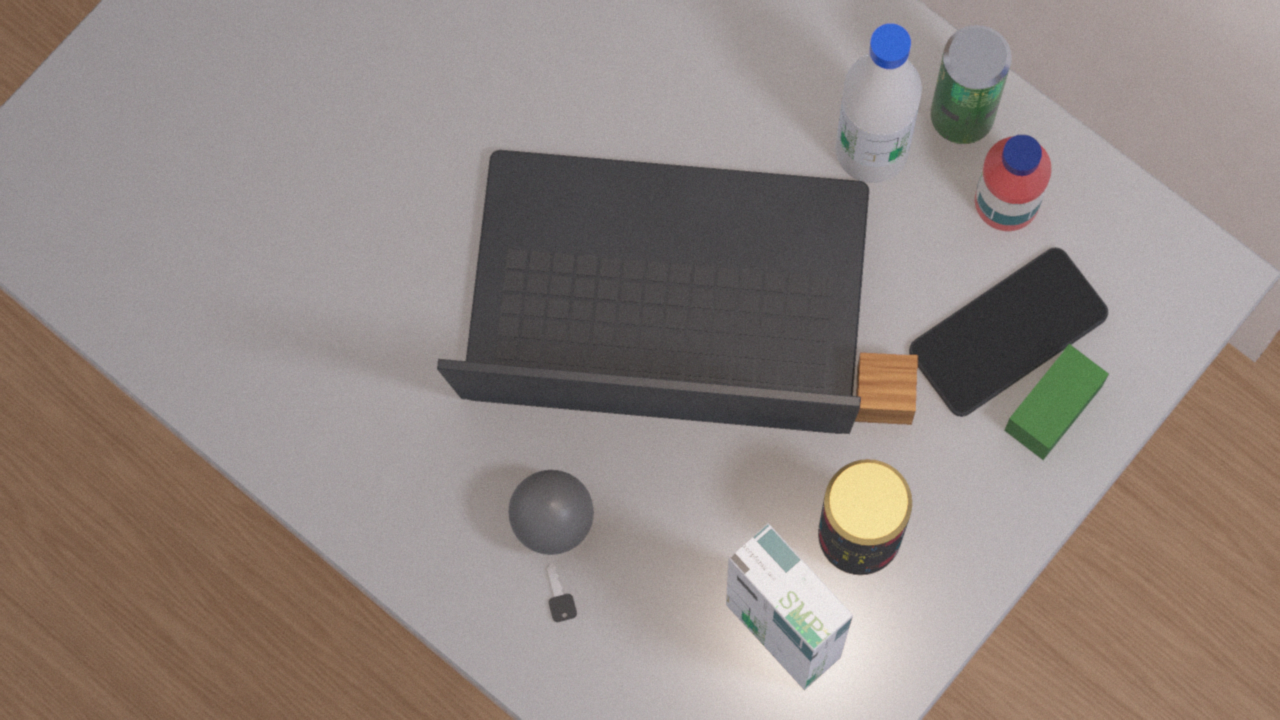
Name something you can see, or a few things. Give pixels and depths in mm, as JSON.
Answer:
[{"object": "can", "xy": [970, 84], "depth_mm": 2232}, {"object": "block", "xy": [1056, 402], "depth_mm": 2257}]

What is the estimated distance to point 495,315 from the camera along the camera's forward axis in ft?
7.59

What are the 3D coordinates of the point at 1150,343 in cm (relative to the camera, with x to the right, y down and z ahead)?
(40.9, -1.3, 231.0)

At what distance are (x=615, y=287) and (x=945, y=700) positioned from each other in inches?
33.39

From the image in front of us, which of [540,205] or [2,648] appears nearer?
[540,205]

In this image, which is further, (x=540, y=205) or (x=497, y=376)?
(x=540, y=205)

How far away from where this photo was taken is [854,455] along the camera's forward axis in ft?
7.51

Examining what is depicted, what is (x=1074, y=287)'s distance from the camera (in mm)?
2315

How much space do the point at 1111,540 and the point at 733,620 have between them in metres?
0.88

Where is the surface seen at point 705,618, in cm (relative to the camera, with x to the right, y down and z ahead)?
(5.1, 20.2, 225.6)

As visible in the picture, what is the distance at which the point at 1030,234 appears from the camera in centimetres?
233.7

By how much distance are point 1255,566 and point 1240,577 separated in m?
0.02

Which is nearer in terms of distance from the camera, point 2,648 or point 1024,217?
point 1024,217

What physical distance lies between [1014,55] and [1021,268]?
1.906 feet

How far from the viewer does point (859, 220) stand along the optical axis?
2330 millimetres

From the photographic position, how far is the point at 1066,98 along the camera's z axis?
9.344 ft

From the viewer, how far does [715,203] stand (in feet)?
7.66

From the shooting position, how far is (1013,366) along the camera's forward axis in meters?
2.30
